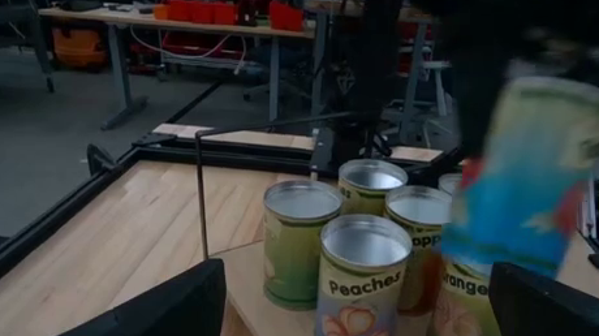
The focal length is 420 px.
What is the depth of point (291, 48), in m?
3.458
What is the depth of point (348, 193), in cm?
40.2
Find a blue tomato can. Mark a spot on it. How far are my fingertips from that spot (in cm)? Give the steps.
Where the fingertips would meet: pixel (369, 284), depth ~ 11.0 cm
Blue tomato can: pixel (533, 180), depth ~ 19.9 cm
Ahead = object depth - fingertip depth = 19.9 - 11.0 = 8.9 cm
Right of the fingertips ~ 8.6 cm
Down from the fingertips ~ -3.3 cm
Straight-line distance = sqrt(ahead**2 + right**2 + down**2) = sqrt(8.9**2 + 8.6**2 + (-3.3)**2) = 12.8 cm
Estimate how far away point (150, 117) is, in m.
3.494
